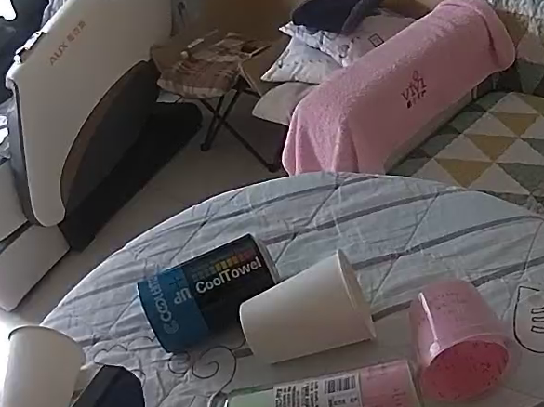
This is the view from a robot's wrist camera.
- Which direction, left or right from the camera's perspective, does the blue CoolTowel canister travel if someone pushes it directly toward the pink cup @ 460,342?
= right
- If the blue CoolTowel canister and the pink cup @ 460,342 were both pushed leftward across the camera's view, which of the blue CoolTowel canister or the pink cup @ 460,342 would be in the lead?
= the blue CoolTowel canister
